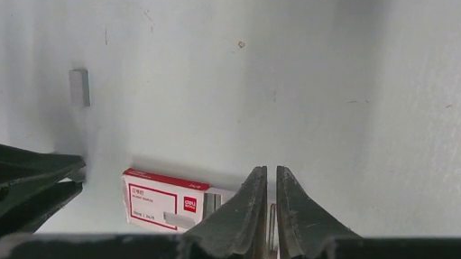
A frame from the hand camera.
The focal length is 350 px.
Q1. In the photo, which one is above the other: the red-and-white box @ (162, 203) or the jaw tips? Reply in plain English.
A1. In the photo, the jaw tips are above the red-and-white box @ (162, 203).

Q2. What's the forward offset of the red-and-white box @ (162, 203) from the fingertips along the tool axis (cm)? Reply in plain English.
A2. The approach-axis offset between the TCP and the red-and-white box is 3.6 cm.

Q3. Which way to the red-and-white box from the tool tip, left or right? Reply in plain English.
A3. To line up with the red-and-white box, the gripper must shift left.

